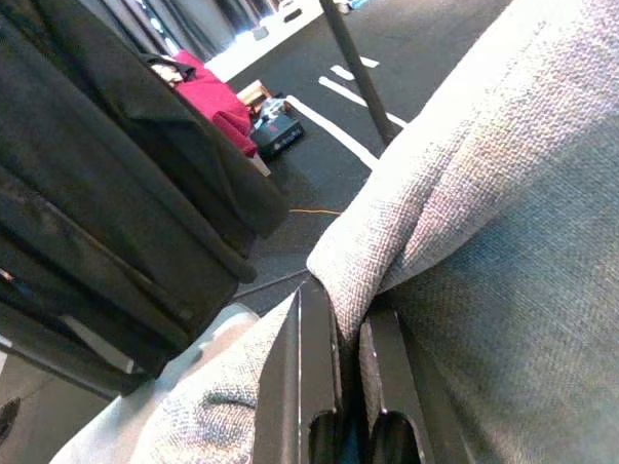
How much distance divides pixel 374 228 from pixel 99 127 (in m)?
0.655

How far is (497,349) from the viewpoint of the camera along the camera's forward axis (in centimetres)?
9.4

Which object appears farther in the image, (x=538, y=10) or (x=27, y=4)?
(x=27, y=4)

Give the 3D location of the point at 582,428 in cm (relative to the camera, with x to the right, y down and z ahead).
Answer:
(6.1, 4.4, 9.5)

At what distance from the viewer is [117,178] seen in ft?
2.179

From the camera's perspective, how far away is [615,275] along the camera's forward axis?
3.28 inches

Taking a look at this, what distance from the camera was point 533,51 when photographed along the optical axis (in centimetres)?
7.4

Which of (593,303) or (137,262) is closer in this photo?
(593,303)

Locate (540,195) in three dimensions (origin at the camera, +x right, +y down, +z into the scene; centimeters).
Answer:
(4.2, -0.7, 7.7)

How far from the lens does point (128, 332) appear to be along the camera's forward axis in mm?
730

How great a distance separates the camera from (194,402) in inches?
3.98

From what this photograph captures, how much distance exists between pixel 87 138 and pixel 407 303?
26.07 inches

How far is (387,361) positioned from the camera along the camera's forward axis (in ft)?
0.238

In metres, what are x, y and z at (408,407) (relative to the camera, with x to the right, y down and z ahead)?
(0.016, 0.028, 0.066)

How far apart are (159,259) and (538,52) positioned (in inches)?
28.92

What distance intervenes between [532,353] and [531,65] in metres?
0.060

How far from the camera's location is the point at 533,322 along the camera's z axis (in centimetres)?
9.1

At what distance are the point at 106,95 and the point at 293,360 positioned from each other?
677 millimetres

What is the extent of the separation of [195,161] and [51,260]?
27.8 centimetres

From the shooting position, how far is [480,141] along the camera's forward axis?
0.073 meters
